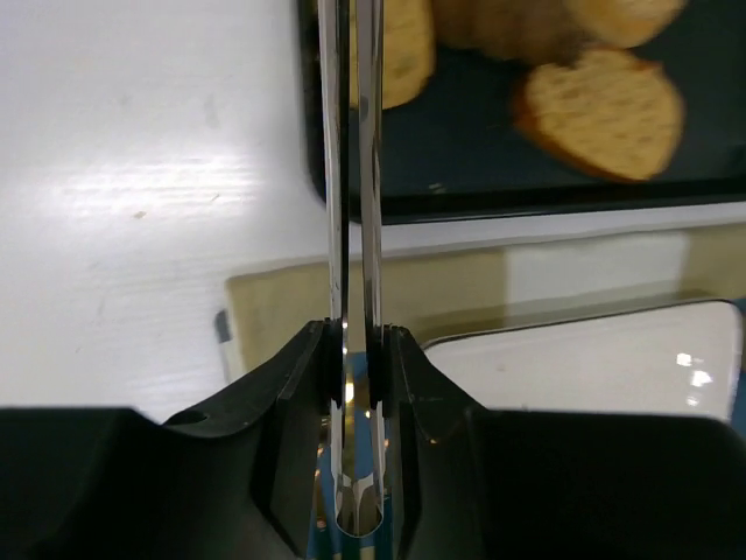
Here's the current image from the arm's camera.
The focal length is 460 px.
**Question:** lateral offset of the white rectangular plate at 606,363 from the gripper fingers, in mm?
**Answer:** Right by 178 mm.

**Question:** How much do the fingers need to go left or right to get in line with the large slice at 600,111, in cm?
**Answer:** Right by 14.4 cm.

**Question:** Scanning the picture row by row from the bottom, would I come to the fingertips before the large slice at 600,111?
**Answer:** Yes.

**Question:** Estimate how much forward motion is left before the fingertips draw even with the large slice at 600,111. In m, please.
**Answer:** Approx. 0.177 m.

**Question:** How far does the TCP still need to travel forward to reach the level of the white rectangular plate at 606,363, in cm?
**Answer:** Approx. 8.8 cm.

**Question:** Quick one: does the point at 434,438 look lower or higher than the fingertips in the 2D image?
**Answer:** Lower.

